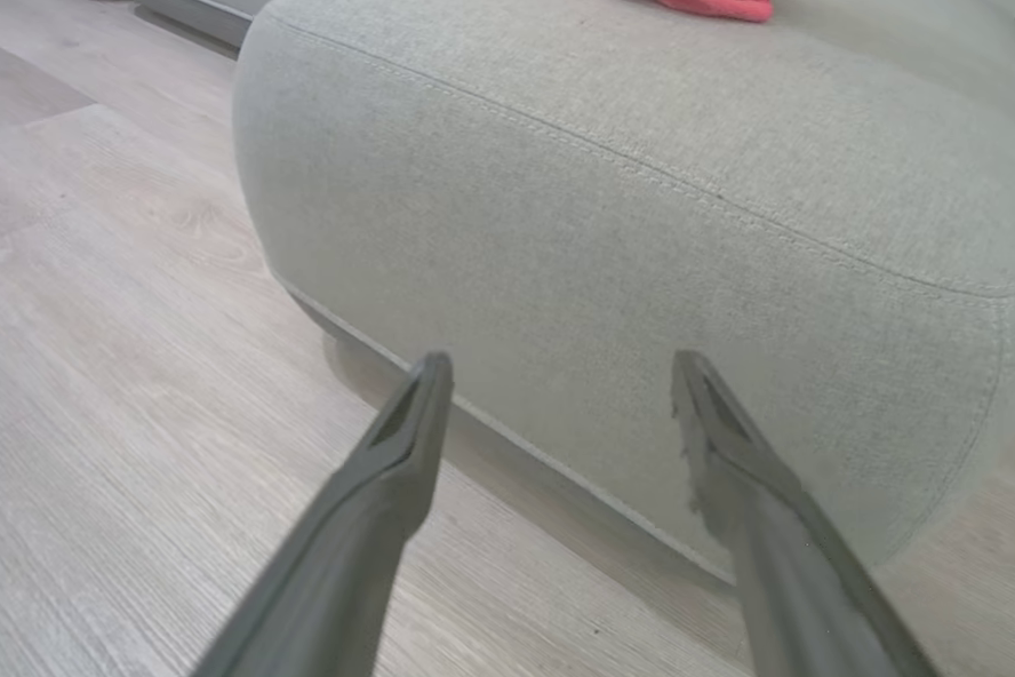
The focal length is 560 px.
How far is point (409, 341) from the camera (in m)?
0.41
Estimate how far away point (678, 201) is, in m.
0.26
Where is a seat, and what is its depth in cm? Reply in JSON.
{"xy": [650, 191], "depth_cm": 26.8}
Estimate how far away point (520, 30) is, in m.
0.33
